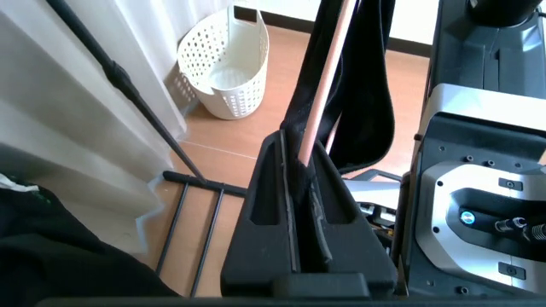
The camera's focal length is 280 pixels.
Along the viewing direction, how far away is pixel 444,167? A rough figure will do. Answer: That's 38 cm.
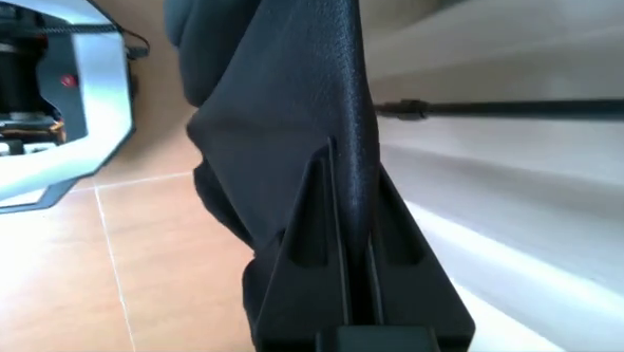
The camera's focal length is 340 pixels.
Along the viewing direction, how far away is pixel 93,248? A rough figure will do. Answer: That's 110 cm.
